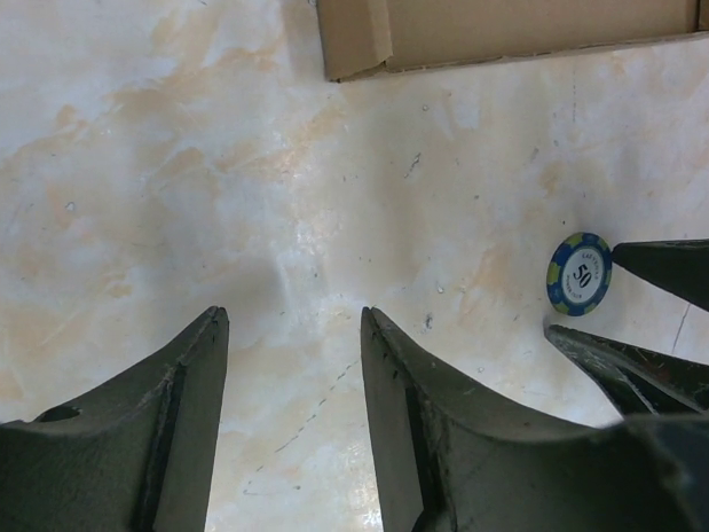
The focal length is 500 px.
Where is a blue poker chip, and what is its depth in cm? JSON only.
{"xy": [580, 267], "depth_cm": 22.8}
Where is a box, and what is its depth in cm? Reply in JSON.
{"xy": [428, 30], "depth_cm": 18.0}
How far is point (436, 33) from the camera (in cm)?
18.1
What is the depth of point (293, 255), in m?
0.176
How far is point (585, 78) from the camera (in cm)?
21.4
